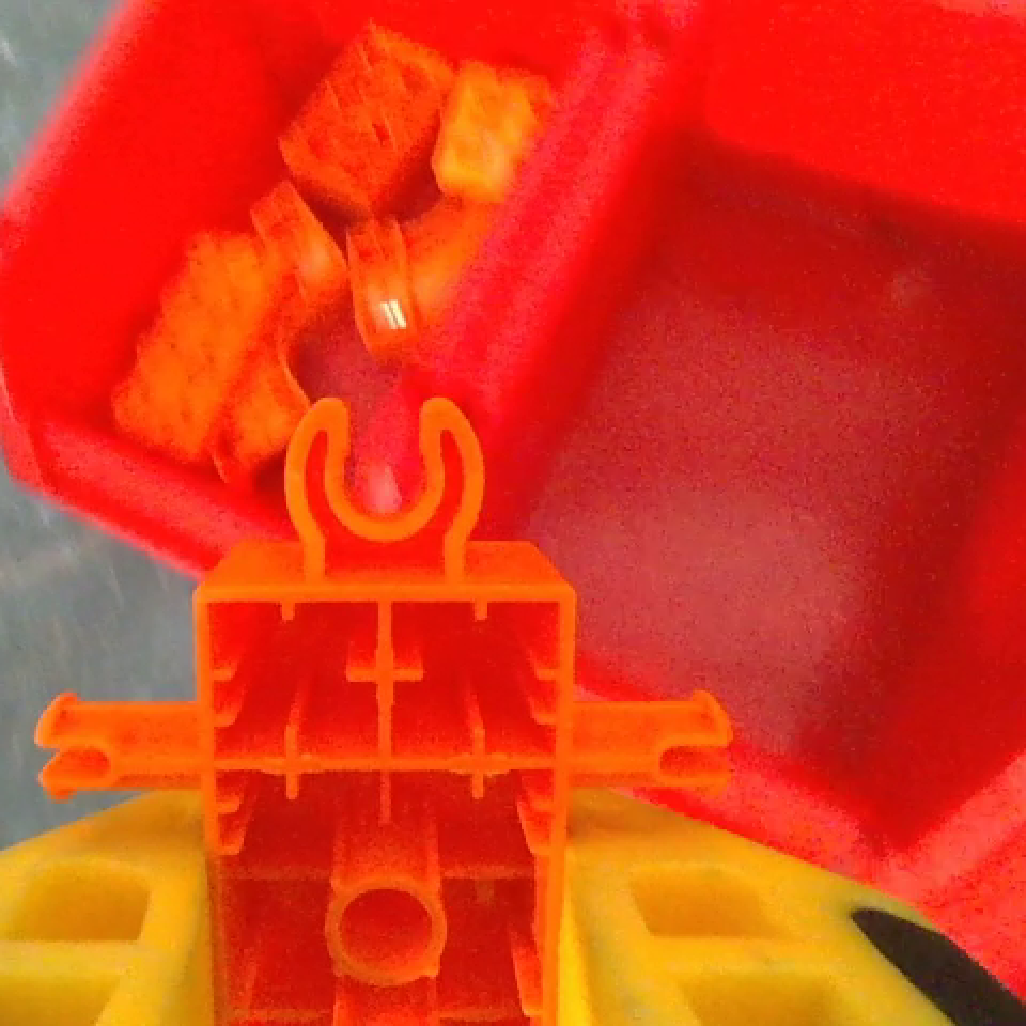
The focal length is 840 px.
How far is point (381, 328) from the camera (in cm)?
23.6
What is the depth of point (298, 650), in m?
0.08
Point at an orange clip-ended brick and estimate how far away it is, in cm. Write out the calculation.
Location: (387, 738)
Edges: (213, 571), (555, 959)
Size in the image = √((555 - 213)² + (959 - 571)²) = 517 px
True size ≈ 4.6 cm
Depth = focal length × true size / size in the image = 840 × 4.6 / 517 = 7.5 cm
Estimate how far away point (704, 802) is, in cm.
17.0
